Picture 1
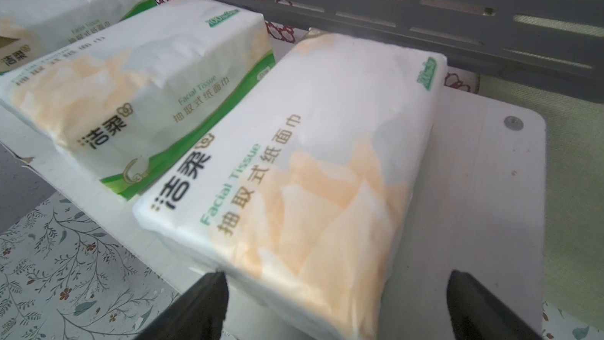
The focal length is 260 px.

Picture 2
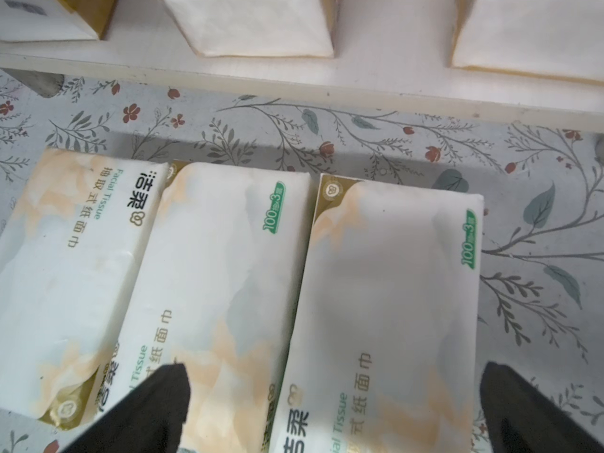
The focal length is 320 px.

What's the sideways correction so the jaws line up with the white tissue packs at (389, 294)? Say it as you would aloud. twenty-six millimetres right
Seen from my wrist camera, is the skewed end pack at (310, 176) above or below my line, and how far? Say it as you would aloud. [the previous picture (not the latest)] thirty-nine millimetres up
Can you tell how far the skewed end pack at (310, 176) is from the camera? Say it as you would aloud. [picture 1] eighty-eight millimetres
